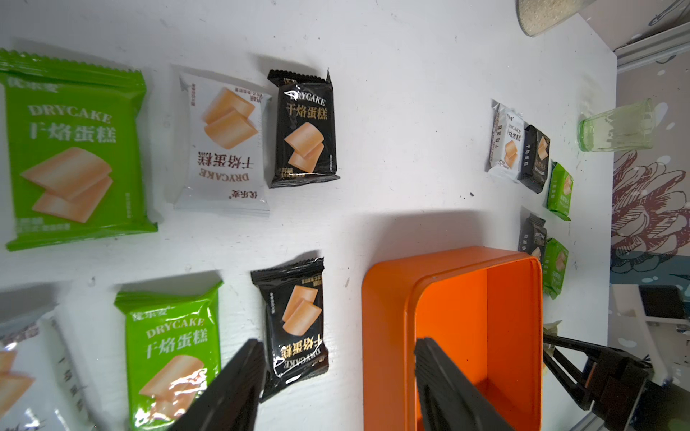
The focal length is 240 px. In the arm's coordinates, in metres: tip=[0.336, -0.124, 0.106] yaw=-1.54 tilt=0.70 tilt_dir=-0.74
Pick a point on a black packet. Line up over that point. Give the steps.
Black packet: pixel (294, 324)
Spot straight below the gripper: (281, 292)
Gap right in the image ~ 0.009 m
Gap up in the image ~ -0.022 m
Image right, in the arm's axes = (cos(yaw), sin(yaw)) = (cos(-1.54), sin(-1.54)) = (0.031, -1.000)
Image up, in the arm's axes = (-sin(yaw), cos(yaw)) = (1.000, 0.031)
Move = gap right * image right + gap up * image up = 0.009 * (0.031, -1.000) + (-0.022) * (1.000, 0.031) = (-0.022, -0.010) m
New position = tip + move = (0.336, -0.124) + (-0.022, -0.010) = (0.314, -0.134) m
Length of the move = sqrt((-0.022)**2 + (-0.010)**2) = 0.024 m
Lined up to begin with (within 0.02 m)? 0.024 >= 0.02, so no
